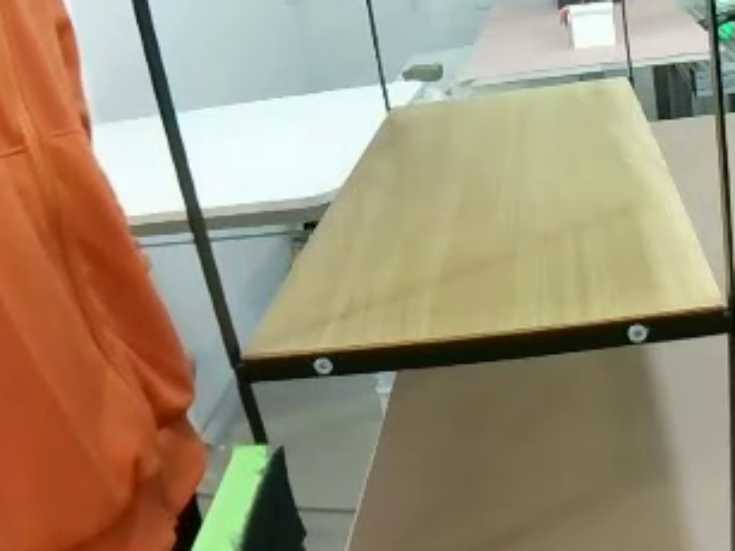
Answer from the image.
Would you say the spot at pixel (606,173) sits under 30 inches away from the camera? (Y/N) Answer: Y
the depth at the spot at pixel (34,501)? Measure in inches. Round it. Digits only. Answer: 21
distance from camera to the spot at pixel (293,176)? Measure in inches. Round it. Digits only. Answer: 46
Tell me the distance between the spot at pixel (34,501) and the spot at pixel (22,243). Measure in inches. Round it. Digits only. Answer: 7
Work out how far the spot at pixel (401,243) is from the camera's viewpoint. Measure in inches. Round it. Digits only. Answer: 17
